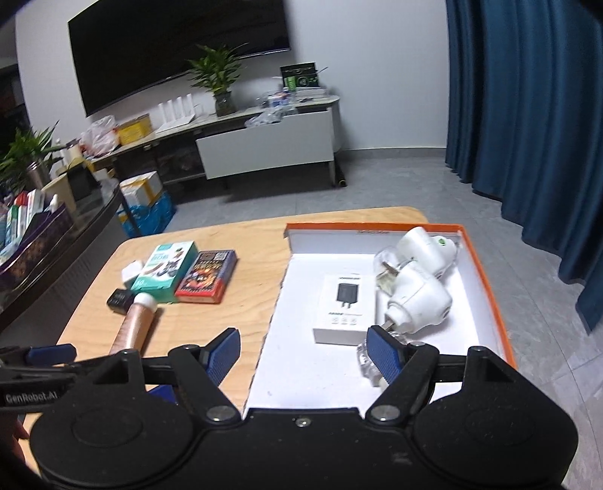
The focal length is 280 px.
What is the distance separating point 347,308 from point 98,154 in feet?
5.544

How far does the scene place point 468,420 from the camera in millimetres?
47

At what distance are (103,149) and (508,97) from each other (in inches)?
81.91

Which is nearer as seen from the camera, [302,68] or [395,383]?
[395,383]

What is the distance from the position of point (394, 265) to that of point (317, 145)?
3.293 ft

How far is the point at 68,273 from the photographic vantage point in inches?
18.16

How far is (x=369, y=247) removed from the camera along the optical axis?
1.153 feet

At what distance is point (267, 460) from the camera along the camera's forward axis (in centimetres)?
4.2

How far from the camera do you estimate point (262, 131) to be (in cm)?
109.9

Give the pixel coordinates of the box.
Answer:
(472, 276)

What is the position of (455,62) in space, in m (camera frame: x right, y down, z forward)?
(0.803, -1.066, 1.028)

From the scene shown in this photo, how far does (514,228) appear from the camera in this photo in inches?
38.21

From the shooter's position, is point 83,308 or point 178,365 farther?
point 83,308

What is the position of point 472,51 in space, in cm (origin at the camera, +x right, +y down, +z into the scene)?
(80.3, -101.3, 85.6)

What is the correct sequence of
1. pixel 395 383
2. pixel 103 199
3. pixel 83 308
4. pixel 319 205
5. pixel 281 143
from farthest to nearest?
pixel 319 205
pixel 281 143
pixel 103 199
pixel 83 308
pixel 395 383

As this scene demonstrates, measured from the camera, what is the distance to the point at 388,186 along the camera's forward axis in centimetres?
135.3

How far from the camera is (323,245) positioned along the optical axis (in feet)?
1.193

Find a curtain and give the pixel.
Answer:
(528, 94)

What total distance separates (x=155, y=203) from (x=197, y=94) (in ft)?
2.259
